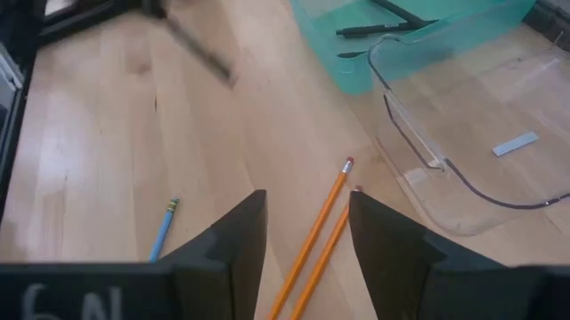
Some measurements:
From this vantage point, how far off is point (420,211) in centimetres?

About 26.9 centimeters.

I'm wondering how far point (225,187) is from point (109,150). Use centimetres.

Somewhere around 19.0 centimeters.

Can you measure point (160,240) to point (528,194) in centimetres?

Approximately 35.8 centimeters.

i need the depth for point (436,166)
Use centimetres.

Maybe 21.7 centimeters.

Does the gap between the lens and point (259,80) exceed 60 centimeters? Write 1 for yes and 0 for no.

0

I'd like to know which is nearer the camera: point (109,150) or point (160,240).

Point (160,240), I think.

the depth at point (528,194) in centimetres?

Point (528,194) sits about 25.6 centimeters away.

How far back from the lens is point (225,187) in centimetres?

The depth is 32.6 centimeters.

